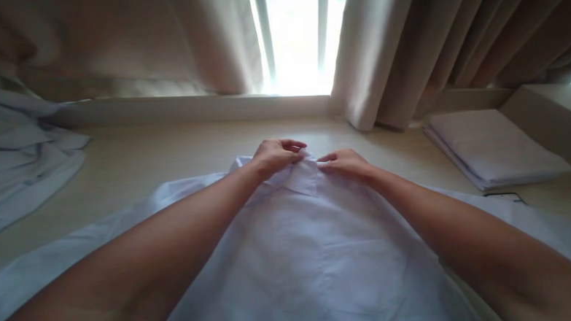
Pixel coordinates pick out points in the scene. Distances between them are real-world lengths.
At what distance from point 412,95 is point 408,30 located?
0.601ft

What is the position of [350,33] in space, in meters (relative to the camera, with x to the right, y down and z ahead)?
(0.124, -0.336, 0.413)

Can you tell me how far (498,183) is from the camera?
386mm

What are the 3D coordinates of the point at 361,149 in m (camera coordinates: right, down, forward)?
(0.211, -0.038, 0.620)

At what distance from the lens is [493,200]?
38.7 cm

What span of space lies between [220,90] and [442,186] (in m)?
0.59

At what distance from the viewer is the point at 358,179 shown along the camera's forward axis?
368 mm

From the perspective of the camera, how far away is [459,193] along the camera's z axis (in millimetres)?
412

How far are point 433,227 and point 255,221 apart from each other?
279mm

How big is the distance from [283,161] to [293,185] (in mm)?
86

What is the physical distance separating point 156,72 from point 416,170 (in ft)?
2.29

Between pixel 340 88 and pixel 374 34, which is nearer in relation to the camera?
pixel 374 34

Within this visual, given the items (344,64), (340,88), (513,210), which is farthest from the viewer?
(340,88)

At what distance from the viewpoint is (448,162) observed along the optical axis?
47.8 centimetres

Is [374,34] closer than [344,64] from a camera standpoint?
Yes

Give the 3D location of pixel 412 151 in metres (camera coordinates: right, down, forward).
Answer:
(0.321, -0.029, 0.539)

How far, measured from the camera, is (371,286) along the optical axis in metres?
0.33

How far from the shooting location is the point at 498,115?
1.549 feet

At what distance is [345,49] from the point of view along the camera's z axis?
44.6 cm

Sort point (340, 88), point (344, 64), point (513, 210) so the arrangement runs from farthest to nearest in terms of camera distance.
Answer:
point (340, 88)
point (344, 64)
point (513, 210)

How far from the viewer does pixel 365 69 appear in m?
0.44

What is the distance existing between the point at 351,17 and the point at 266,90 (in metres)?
0.35
